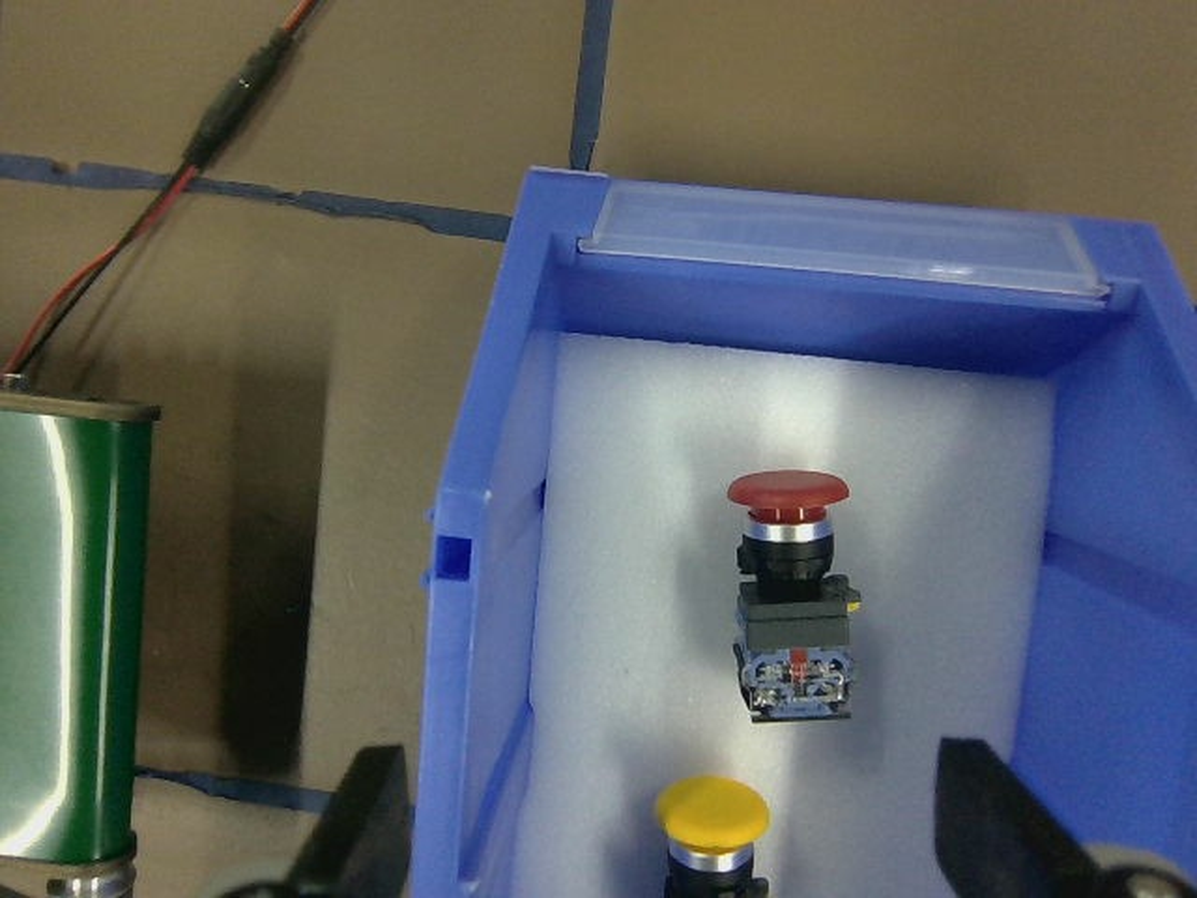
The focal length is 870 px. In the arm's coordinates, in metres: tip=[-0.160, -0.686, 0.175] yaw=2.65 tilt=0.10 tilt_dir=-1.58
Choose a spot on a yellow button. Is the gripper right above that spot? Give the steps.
Yellow button: pixel (711, 814)
Going straight down, the gripper lands at: (657, 601)
Error right in the picture ≈ 0.016 m
Error up in the picture ≈ -0.068 m
Picture right, in the arm's axes = (cos(yaw), sin(yaw)) = (cos(2.65), sin(2.65)) = (-0.882, 0.472)
Picture up, in the arm's axes = (-sin(yaw), cos(yaw)) = (-0.472, -0.882)
Move = error right × picture right + error up × picture up = 0.016 × (-0.882, 0.472) + (-0.068) × (-0.472, -0.882) = (0.018, 0.068) m
Target = tip + move = (-0.160, -0.686) + (0.018, 0.068) = (-0.142, -0.618) m
Length of the move = √(0.018² + 0.068²) = 0.070 m
Lined up (within 0.02 m)? 0.070 ≥ 0.02, so no
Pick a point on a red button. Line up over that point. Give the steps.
Red button: pixel (786, 494)
Going straight down, the gripper lands at: (657, 601)
Error right in the picture ≈ 0.041 m
Error up in the picture ≈ 0.040 m
Picture right, in the arm's axes = (cos(yaw), sin(yaw)) = (cos(2.65), sin(2.65)) = (-0.882, 0.472)
Picture up, in the arm's axes = (-sin(yaw), cos(yaw)) = (-0.472, -0.882)
Move = error right × picture right + error up × picture up = 0.041 × (-0.882, 0.472) + 0.040 × (-0.472, -0.882) = (-0.055, -0.016) m
Target = tip + move = (-0.160, -0.686) + (-0.055, -0.016) = (-0.215, -0.702) m
Length of the move = √((-0.055)² + (-0.016)²) = 0.057 m
Already lined up (within 0.02 m)? 0.057 ≥ 0.02, so no
